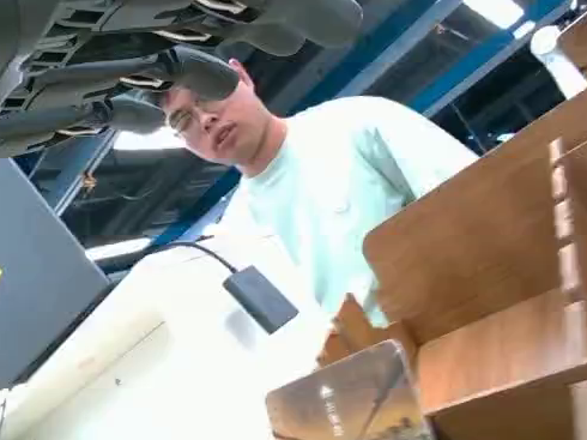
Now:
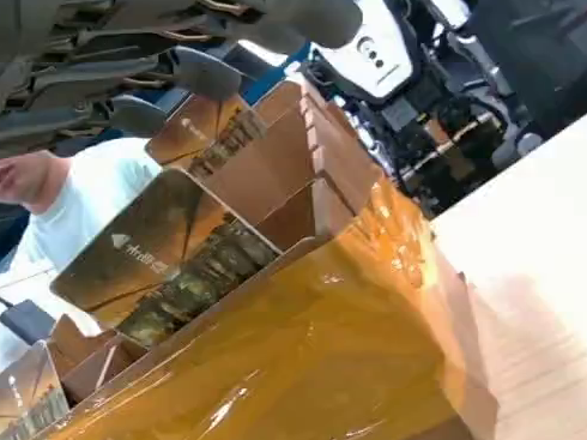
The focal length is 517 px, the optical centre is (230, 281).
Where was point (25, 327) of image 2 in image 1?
[251, 297]
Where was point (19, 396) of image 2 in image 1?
[338, 420]
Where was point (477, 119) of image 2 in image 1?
out of view
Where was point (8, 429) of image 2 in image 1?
out of view
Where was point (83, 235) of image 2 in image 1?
[297, 202]
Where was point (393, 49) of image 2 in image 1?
out of view
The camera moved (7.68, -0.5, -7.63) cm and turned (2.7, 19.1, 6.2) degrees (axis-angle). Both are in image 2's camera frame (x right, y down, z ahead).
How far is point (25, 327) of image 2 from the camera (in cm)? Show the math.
Match in image 1: (251, 297)
Lens distortion: small
With the camera's turn undone = (251, 297) rotated by (-2.7, -19.1, -6.2) degrees = (77, 330)
Parallax in x = 77 − 25 = 52 px
Pixels from centre = 77 − 230 = -153 px
Depth = (focal length × move right − pixels from centre × move ahead) ÷ parallax = (517 × 7.68 − (-153) × (-7.63)) ÷ 52 = (3970.56 − 1167.39) ÷ 52 = 2803.17 ÷ 52 = 53.9 cm
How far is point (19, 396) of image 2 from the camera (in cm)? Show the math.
Match in image 1: (338, 420)
Lens distortion: small
With the camera's turn undone = (338, 420) rotated by (-2.7, -19.1, -6.2) degrees = (180, 441)
Parallax in x = 180 − 19 = 161 px
Pixels from centre = 180 − 230 = -50 px
Depth = (focal length × move right − pixels from centre × move ahead) ÷ parallax = (517 × 7.68 − (-50) × (-7.63)) ÷ 161 = (3970.56 − 381.5) ÷ 161 = 3589.06 ÷ 161 = 22.3 cm
